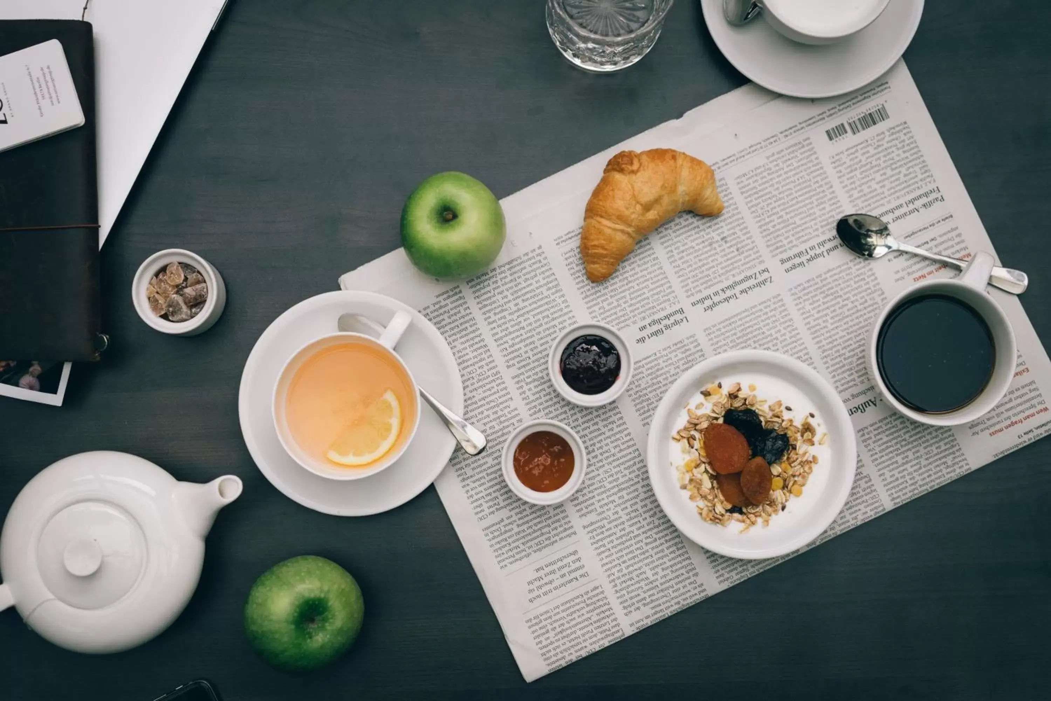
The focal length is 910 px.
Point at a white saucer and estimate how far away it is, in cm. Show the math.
Position in the image: (423, 369)
Edge pixels: (271, 325), (427, 485)
Span in pixels = √((427 - 271)² + (485 - 325)²) = 223 px
Physical span ≈ 15.3 cm
Depth = focal length · physical span / span in pixels = 910 · 15.3 / 223 = 62.4 cm
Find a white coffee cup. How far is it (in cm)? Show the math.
Position in the image: (992, 318)
Edge pixels: (935, 424), (980, 251)
Span in pixels = √((980 - 935)² + (424 - 251)²) = 179 px
Physical span ≈ 11.9 cm
Depth = focal length · physical span / span in pixels = 910 · 11.9 / 179 = 60.5 cm
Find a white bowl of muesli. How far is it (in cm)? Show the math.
Position in the image: (751, 455)
Edge pixels: (676, 382), (827, 527)
Span in pixels = √((827 - 676)² + (527 - 382)²) = 209 px
Physical span ≈ 14.4 cm
Depth = focal length · physical span / span in pixels = 910 · 14.4 / 209 = 62.7 cm
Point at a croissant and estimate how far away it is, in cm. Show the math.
Position in the image: (641, 203)
Edge pixels: (580, 248), (700, 160)
Span in pixels = √((700 - 580)² + (248 - 160)²) = 149 px
Physical span ≈ 10.1 cm
Depth = focal length · physical span / span in pixels = 910 · 10.1 / 149 = 61.7 cm
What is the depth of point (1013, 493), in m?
0.649
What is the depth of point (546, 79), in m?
0.647
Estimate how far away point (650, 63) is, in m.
0.644
